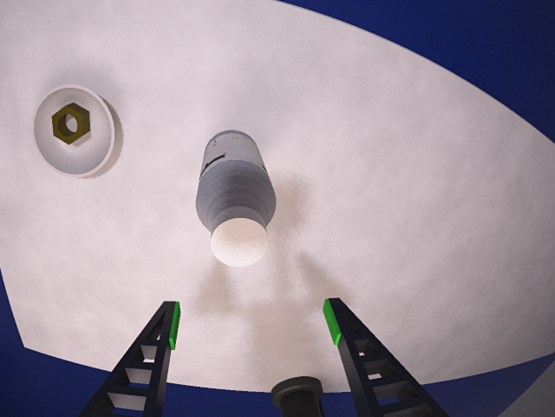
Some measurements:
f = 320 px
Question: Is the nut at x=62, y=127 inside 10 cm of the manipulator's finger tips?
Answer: No

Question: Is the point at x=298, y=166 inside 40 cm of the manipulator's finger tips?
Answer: Yes

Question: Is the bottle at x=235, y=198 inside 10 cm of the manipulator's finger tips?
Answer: Yes

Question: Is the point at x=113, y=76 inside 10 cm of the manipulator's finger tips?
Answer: No

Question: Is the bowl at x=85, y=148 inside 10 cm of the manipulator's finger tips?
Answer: No

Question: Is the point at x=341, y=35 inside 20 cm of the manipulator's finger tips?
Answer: No

